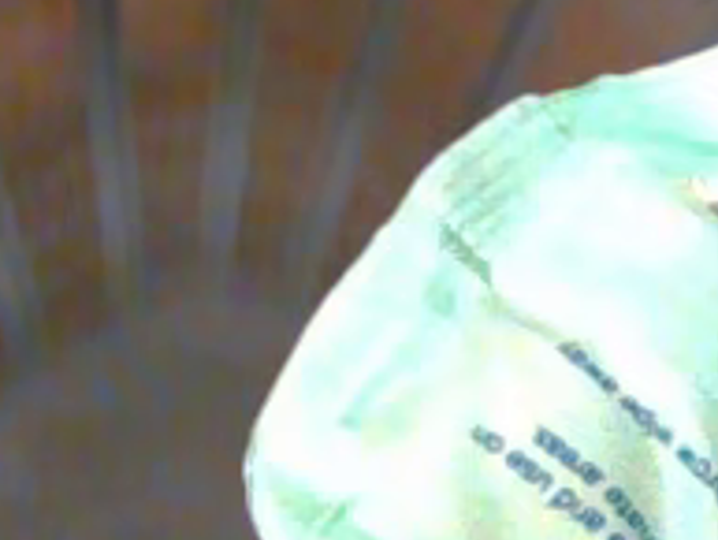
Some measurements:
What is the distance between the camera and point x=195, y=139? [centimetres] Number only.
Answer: 42.2
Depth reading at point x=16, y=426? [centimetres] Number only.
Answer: 38.2
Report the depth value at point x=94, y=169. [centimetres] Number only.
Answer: 41.1
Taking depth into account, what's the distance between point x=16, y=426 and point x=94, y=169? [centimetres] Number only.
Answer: 8.3
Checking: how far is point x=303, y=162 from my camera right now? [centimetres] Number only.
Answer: 43.0
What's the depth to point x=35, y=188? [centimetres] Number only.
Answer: 40.5
